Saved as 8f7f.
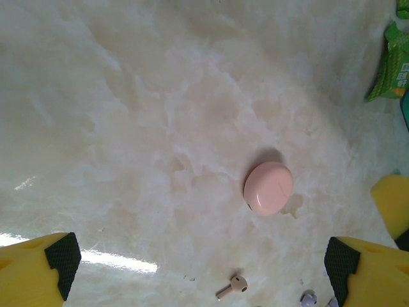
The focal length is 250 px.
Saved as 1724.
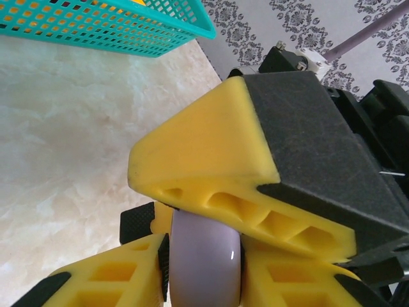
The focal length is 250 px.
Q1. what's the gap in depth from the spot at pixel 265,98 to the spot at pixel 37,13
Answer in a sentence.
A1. How much farther the spot at pixel 37,13 is than the spot at pixel 265,98 from the camera: 160mm.

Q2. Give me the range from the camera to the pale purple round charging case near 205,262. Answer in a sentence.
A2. In camera coordinates, the pale purple round charging case near 205,262 has a depth of 67mm.

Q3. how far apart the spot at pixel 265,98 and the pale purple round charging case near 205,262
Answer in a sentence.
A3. Taking depth into account, the spot at pixel 265,98 and the pale purple round charging case near 205,262 are 46mm apart.

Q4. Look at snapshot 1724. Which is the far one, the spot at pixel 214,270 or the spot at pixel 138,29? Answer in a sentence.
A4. Measured from the camera, the farther of the spot at pixel 214,270 and the spot at pixel 138,29 is the spot at pixel 138,29.

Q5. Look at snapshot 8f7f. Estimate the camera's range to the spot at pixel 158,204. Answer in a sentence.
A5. Relative to the camera, the spot at pixel 158,204 sits at a depth of 185mm.

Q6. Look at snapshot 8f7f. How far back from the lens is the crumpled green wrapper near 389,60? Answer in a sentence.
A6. From the lens, the crumpled green wrapper near 389,60 is about 278mm away.

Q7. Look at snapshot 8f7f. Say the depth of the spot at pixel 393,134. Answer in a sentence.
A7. The spot at pixel 393,134 appears at a camera distance of 350mm.

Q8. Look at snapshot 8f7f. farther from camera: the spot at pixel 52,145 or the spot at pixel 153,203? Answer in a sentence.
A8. Depth comparison of the spot at pixel 52,145 and the spot at pixel 153,203: the farther is the spot at pixel 153,203.

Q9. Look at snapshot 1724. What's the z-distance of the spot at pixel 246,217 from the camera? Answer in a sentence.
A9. The distance between the lens and the spot at pixel 246,217 is 64mm.

